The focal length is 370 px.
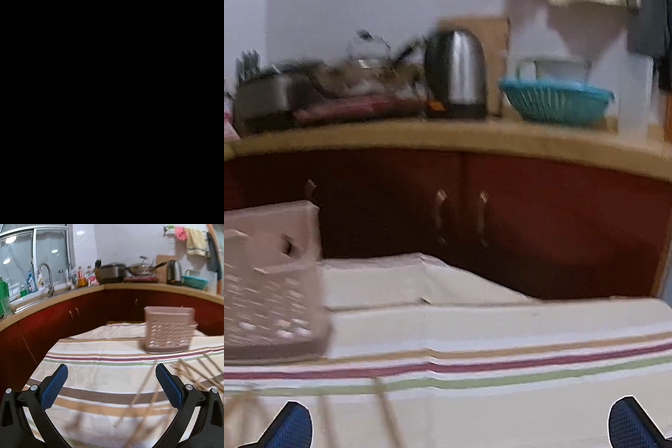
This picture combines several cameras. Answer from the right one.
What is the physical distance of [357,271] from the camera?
554 millimetres

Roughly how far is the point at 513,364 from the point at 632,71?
30.83 inches

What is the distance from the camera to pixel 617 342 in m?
0.362

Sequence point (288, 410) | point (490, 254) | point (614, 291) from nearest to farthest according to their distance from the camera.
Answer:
point (288, 410) → point (614, 291) → point (490, 254)

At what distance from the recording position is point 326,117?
910 millimetres

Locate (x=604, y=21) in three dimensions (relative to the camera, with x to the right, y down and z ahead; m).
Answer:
(0.457, -0.649, 0.931)

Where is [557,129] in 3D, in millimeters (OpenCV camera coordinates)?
(222, -204, 729)

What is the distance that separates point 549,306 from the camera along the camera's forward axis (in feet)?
1.422

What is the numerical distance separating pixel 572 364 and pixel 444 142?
44.9 centimetres

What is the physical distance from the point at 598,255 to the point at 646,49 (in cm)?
64.9

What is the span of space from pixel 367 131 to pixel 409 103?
35.7cm

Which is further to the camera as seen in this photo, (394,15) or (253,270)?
(394,15)

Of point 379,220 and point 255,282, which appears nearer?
point 255,282

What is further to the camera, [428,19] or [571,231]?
[428,19]

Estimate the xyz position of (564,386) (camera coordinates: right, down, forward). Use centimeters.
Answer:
(10.8, 14.5, 30.0)

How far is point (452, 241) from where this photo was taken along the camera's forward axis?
714mm

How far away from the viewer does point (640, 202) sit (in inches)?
21.18

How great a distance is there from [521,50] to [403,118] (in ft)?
1.459

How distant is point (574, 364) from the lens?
1.082 feet

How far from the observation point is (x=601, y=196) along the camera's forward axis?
56.7 cm

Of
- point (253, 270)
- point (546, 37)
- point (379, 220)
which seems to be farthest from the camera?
point (546, 37)

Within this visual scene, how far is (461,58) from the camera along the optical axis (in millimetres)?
777

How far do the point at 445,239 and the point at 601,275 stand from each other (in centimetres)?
30.4
